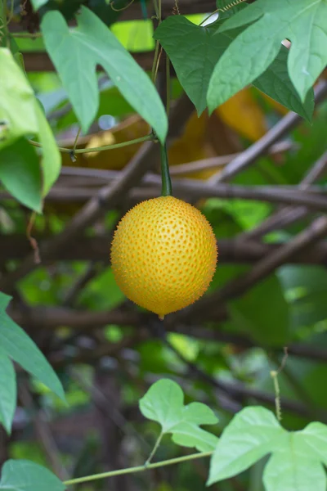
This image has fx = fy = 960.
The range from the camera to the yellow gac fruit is 37 inches.
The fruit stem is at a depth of 40 inches.
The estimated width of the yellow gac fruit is 4 inches.
